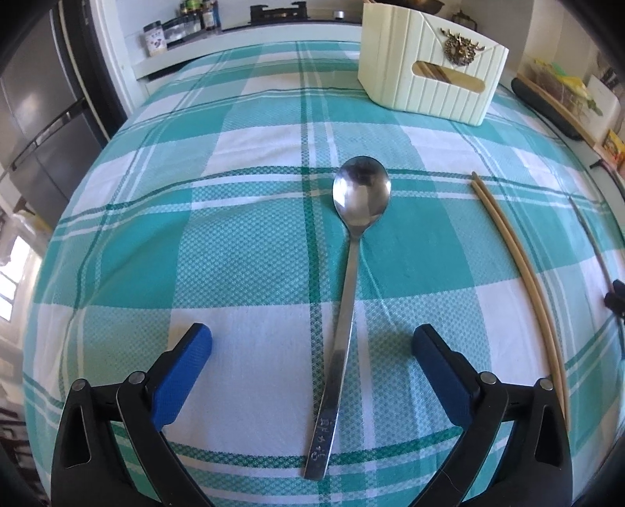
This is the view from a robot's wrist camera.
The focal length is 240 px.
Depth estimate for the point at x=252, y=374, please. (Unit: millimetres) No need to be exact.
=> about 100 mm
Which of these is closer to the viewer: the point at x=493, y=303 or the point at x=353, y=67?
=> the point at x=493, y=303
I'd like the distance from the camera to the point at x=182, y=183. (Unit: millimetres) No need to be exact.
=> about 159 mm
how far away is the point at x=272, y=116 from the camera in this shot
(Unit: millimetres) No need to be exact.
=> about 205 mm
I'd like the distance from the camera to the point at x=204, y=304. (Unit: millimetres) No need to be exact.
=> about 116 mm
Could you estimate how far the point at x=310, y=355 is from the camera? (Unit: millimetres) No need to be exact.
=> about 104 mm
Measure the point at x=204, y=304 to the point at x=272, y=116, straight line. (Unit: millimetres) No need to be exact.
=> about 187 mm
